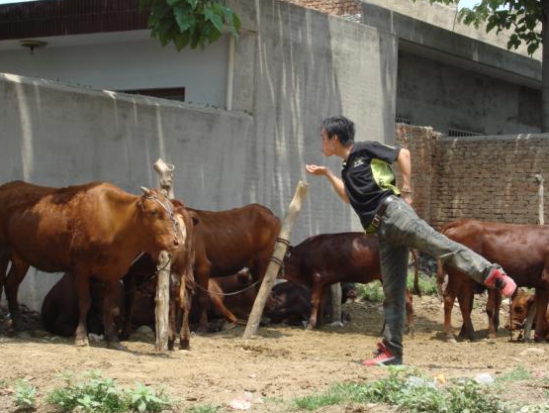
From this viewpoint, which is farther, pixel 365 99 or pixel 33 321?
pixel 365 99

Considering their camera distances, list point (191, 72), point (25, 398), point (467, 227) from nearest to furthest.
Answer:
1. point (25, 398)
2. point (467, 227)
3. point (191, 72)

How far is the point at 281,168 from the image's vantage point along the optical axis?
48.9ft

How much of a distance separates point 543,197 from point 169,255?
10.4 meters

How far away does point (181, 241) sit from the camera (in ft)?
30.9

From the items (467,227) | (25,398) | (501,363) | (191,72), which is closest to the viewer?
(25,398)

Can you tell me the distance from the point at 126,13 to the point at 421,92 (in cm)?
826

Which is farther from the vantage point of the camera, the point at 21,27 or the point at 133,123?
the point at 21,27

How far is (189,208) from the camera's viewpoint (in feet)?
41.8

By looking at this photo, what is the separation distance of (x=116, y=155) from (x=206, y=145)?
1.61m

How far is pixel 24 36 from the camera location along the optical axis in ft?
50.4

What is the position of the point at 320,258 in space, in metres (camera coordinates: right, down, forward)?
(0.63, 0.71, 13.17)

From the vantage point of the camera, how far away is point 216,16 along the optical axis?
11262mm

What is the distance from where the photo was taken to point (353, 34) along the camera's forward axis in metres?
16.4

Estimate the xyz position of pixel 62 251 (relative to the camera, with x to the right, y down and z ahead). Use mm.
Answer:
(-2142, 450, 9678)

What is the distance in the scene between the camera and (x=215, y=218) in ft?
40.6

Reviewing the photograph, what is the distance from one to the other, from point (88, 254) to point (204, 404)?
3.43 meters

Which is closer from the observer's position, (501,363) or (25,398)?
(25,398)

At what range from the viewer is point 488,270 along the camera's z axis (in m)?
7.45

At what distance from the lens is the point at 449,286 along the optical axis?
12236 mm

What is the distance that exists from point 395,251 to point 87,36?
8.51 m

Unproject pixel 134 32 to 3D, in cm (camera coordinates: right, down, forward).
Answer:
(-212, -263, 1443)

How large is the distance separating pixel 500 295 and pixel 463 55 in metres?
8.65
